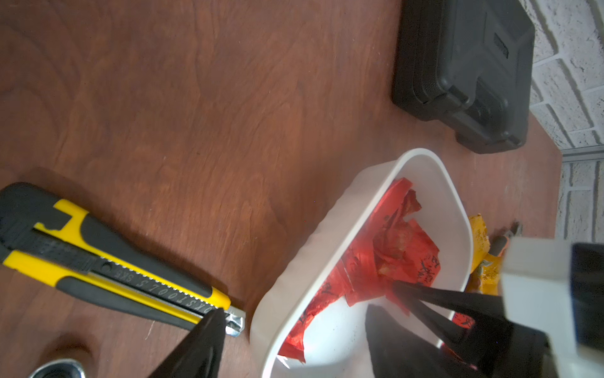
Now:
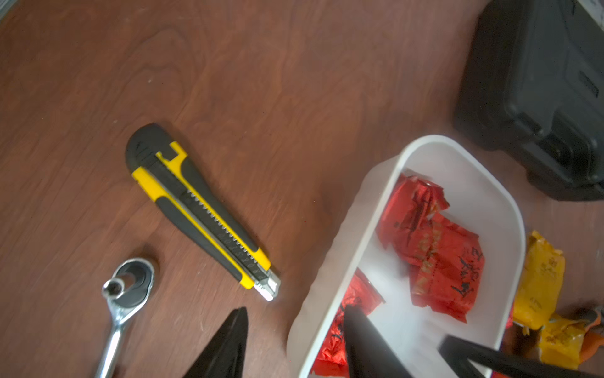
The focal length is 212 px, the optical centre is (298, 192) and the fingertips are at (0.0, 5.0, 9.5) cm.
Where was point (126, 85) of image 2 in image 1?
out of view
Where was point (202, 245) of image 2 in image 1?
[139, 313]
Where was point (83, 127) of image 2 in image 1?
out of view
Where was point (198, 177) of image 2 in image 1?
[110, 235]
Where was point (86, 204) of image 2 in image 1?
out of view
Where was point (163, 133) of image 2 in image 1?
[39, 192]
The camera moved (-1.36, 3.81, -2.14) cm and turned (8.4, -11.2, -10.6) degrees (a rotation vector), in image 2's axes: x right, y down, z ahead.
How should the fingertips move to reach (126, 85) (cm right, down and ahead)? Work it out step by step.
Match in image 1: out of view, so can't triangulate
Depth by eye ≈ 17.3 cm
Right of the camera ≈ -14.1 cm
Down from the camera ≈ -8.2 cm
From the fingertips = (right, down, depth) - fingertips = (-14.1, -8.2, 17.3) - (0.0, 5.0, 9.5) = (-14.1, -13.2, 7.8) cm
Between the fingers? no
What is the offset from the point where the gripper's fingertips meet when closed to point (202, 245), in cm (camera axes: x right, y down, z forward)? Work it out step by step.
Match in image 1: (139, 313)
Lens distortion: small
Without the rotation = (139, 313) rotated by (-8.4, 11.2, 10.6) degrees = (166, 311)
Parallax in y = 311 - 245 = 66 px
Pixels from centre = 311 - 192 = 119 px
Depth = (focal length × move down - pixels from centre × move ahead) / parallax = (212 × 3.81 - 119 × (-2.14)) / 66 = (807.72 - (-254.66)) / 66 = 1062.38 / 66 = 16.1 cm
Right of the camera ≈ -7.3 cm
Down from the camera ≈ 3.7 cm
From the fingertips = (right, down, depth) - fingertips = (-7.3, 3.7, 16.1) - (0.0, 5.0, 9.5) = (-7.3, -1.3, 6.6) cm
Between the fingers? no
